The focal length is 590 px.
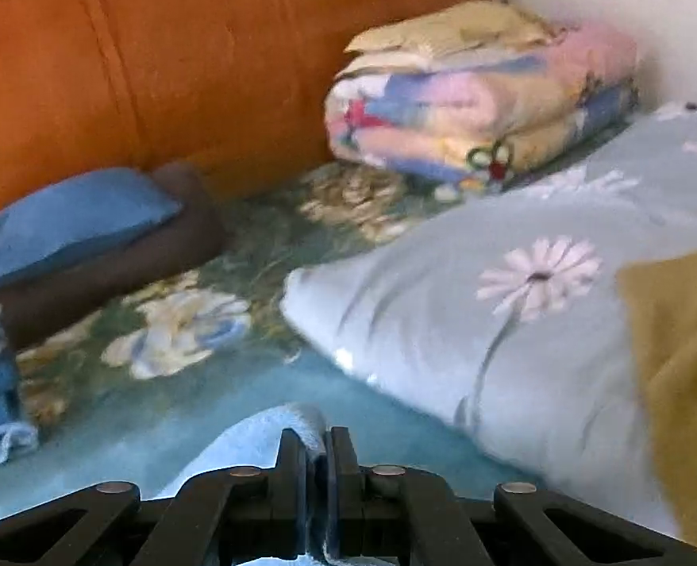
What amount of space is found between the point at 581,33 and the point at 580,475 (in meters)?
1.079

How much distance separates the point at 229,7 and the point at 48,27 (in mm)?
344

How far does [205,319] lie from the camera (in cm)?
74.2

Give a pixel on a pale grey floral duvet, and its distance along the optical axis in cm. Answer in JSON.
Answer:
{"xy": [478, 337], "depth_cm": 49.7}

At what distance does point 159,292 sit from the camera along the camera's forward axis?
2.700 ft

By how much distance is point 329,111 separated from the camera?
1168mm

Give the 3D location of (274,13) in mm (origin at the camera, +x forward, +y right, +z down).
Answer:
(1080, -139, -530)

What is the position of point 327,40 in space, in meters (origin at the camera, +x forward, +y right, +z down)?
(1.158, -0.039, -0.502)

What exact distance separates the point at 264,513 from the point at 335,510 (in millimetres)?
12

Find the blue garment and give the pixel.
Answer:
[252,440]

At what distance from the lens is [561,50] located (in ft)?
3.504

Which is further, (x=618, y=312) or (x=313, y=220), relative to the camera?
(x=313, y=220)

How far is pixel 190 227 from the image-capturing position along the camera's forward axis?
0.861 meters

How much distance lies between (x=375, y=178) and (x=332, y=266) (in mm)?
479

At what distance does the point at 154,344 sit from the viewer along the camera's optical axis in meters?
0.708

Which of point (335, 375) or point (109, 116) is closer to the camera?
point (335, 375)

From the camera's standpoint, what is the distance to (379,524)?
0.294 ft

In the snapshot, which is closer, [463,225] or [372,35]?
[463,225]

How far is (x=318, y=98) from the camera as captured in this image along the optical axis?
3.873 ft
